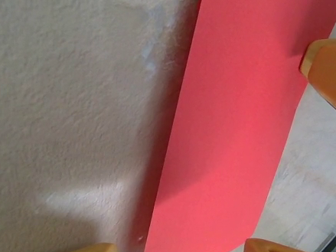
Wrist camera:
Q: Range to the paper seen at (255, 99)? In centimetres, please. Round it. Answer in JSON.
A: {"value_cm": 12}
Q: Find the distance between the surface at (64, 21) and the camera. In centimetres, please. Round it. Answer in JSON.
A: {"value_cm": 6}
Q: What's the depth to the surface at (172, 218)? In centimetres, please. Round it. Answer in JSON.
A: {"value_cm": 11}
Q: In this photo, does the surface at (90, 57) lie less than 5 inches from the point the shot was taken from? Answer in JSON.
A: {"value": true}
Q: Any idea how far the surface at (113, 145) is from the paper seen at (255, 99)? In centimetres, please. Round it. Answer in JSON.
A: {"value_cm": 7}
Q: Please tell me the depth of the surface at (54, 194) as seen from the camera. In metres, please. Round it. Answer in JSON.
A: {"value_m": 0.08}
